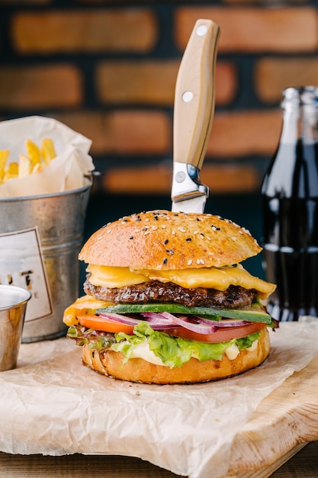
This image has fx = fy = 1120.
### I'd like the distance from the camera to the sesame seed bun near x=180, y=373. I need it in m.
0.655 m

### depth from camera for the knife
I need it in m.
0.723 m

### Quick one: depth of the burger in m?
0.660 m

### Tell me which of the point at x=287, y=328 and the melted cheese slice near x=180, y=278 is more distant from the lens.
the point at x=287, y=328

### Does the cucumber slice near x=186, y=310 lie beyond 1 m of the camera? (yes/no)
no

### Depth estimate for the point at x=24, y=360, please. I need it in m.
0.720 m

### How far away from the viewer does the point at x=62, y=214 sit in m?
0.748 m

